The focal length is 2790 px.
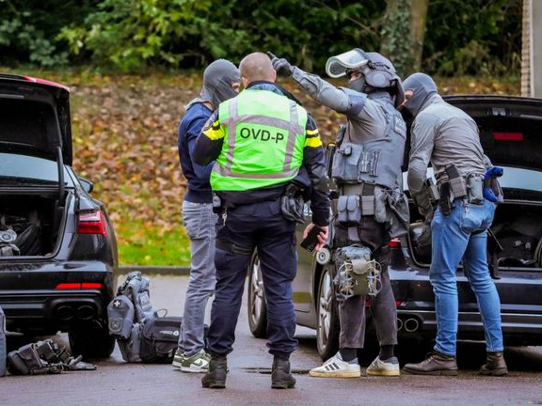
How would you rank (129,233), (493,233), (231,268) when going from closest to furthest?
(231,268) < (493,233) < (129,233)

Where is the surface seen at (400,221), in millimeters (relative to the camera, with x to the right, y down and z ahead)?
(797, 113, 17222)

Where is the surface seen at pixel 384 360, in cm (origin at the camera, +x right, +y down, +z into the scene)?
(71, 98, 1741)

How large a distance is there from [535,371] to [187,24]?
101ft

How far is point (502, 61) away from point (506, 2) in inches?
76.1

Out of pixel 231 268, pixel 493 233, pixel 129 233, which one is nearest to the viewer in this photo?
pixel 231 268

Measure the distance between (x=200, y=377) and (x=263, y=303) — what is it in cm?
416

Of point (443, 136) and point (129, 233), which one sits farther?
point (129, 233)

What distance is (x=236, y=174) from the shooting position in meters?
15.9

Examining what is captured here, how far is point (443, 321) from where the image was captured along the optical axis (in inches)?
687

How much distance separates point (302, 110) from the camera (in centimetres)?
1608

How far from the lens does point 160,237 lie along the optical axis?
34402mm

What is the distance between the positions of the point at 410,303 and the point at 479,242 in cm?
61

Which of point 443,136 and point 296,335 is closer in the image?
point 443,136

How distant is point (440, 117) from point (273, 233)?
2.16 meters

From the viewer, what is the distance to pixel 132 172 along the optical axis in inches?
1550

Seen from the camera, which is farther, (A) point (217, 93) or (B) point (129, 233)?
(B) point (129, 233)

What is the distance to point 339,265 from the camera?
17.0 meters

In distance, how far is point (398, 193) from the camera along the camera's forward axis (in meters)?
17.3

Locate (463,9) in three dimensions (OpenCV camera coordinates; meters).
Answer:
(3.65, -3.67, 53.08)

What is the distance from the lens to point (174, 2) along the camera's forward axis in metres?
48.2

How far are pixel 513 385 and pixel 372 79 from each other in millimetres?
2124

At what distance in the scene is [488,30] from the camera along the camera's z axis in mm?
53139
